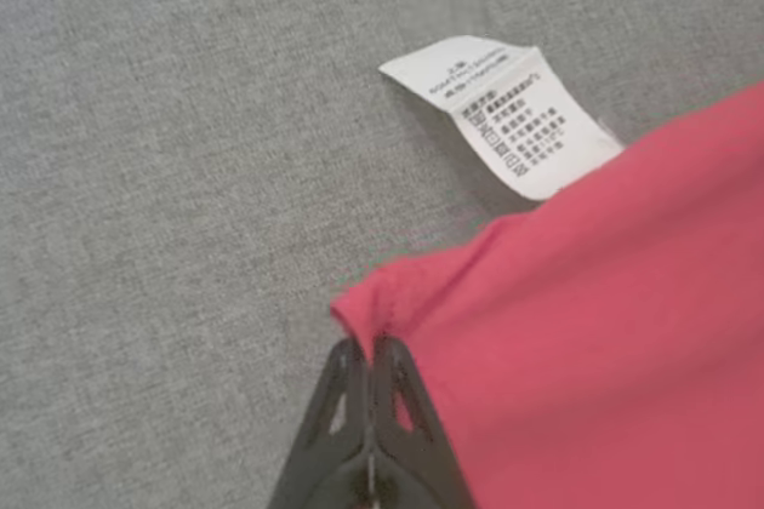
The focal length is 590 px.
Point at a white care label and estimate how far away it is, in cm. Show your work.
Position in the image: (484, 79)
Opposite edges: (439, 41), (585, 173)
Size in the image = √((585 − 439)² + (173 − 41)²) = 197 px
True size ≈ 5.2 cm
Depth = focal length × true size ÷ size in the image = 590 × 5.2 ÷ 197 = 15.6 cm
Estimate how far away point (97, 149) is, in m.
0.141
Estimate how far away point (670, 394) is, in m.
0.156
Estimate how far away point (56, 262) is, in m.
0.137
